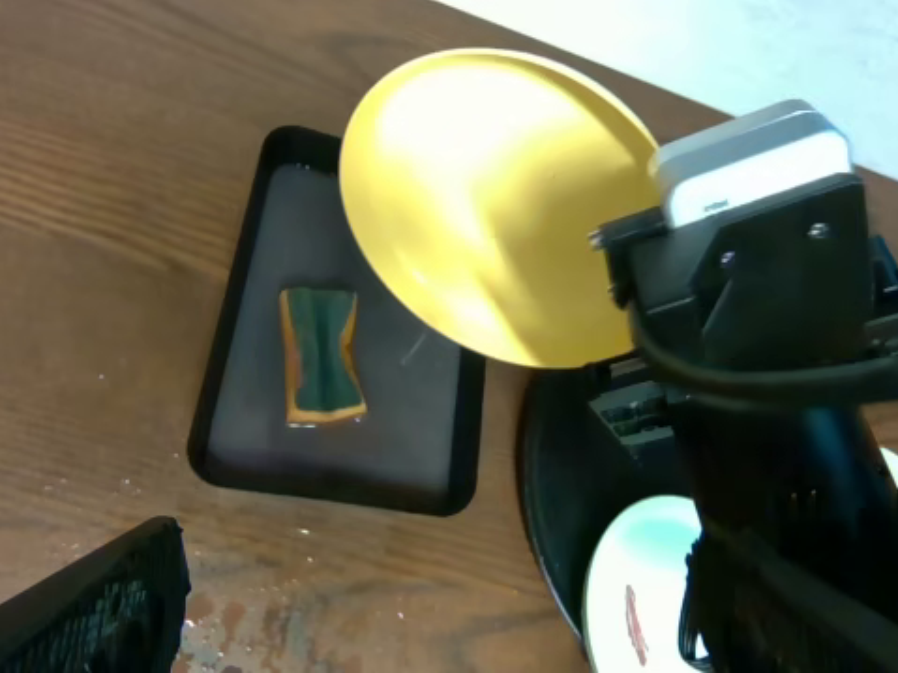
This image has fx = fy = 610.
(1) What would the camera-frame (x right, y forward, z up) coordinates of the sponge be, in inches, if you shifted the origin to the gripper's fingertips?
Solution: (-3.1, 12.7, -0.3)
